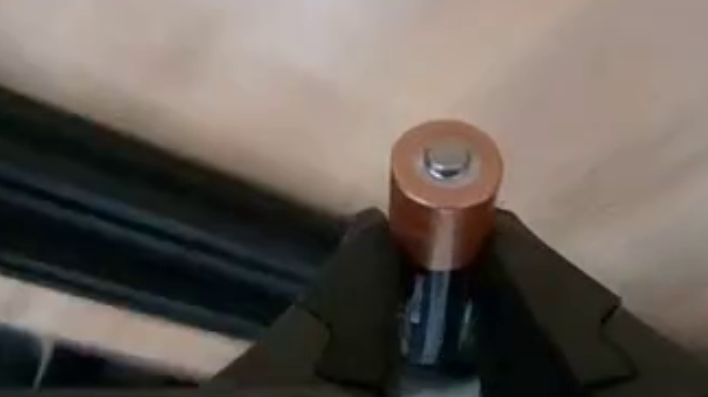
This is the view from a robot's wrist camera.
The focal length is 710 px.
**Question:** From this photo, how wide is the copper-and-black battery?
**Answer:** 1.1 cm

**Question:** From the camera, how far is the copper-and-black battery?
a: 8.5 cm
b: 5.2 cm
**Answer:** a

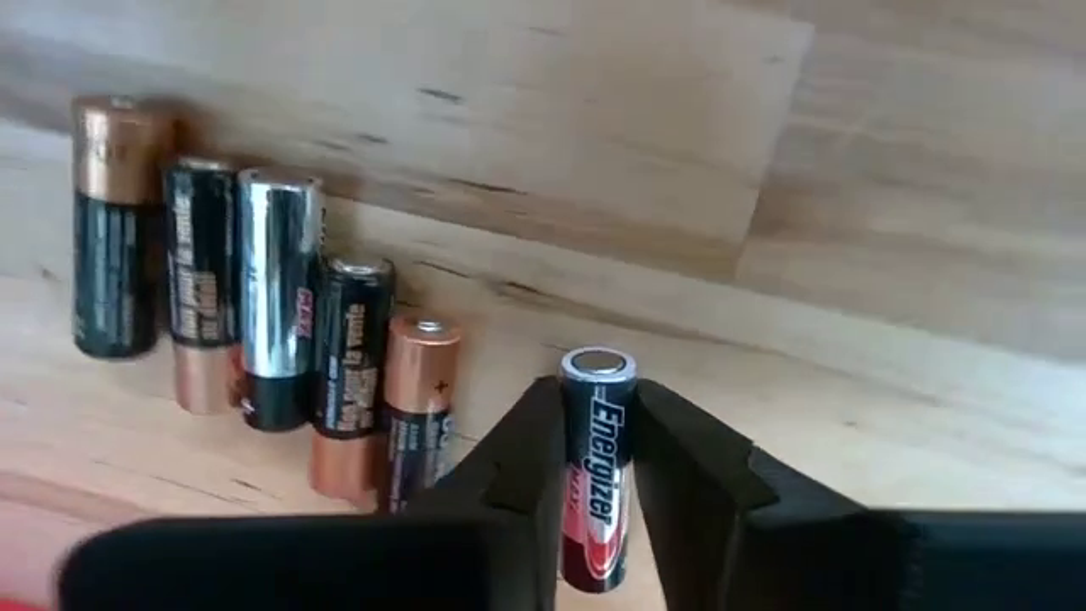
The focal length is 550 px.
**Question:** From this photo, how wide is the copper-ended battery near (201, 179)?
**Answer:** 1.2 cm

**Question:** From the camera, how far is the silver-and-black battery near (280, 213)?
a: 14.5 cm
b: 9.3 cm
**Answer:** b

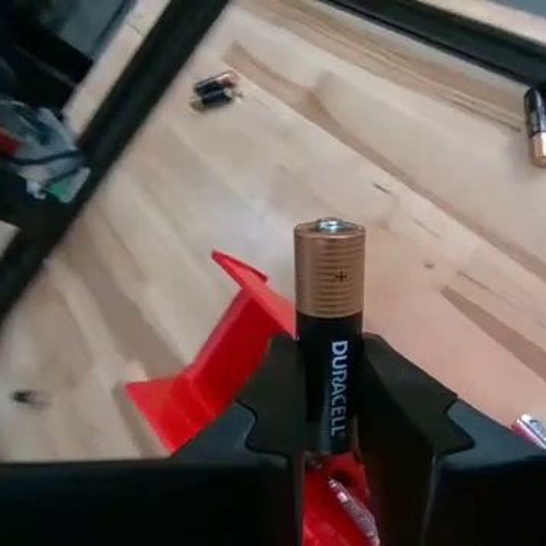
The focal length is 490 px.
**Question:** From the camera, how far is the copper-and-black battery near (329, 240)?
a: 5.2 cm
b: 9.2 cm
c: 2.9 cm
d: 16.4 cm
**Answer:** b

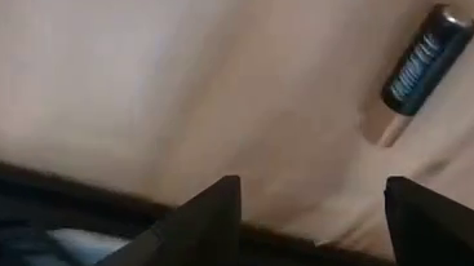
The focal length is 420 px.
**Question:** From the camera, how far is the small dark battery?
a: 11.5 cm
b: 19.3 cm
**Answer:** a

